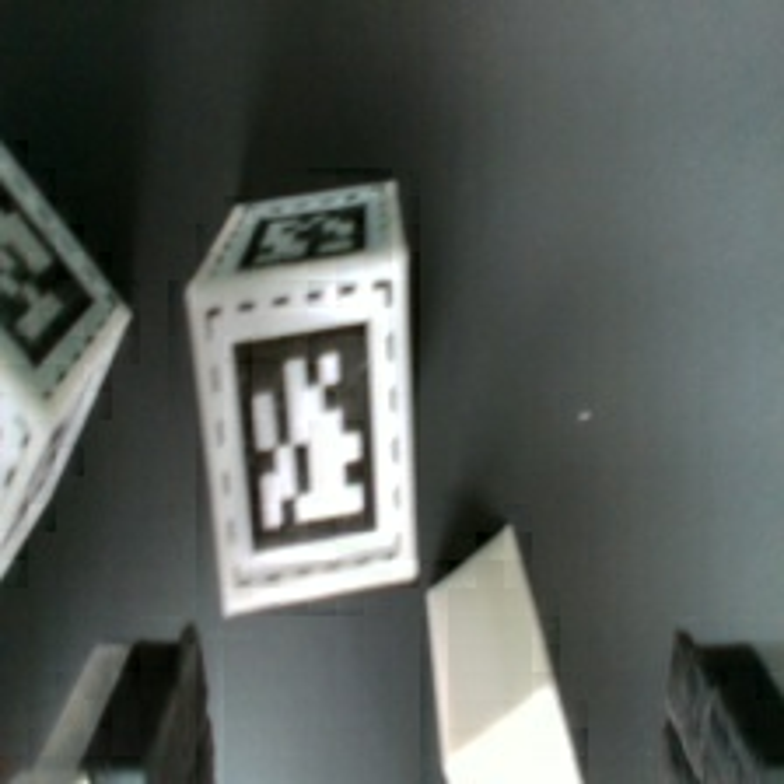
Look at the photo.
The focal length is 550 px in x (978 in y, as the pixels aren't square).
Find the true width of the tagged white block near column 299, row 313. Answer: 31 mm.
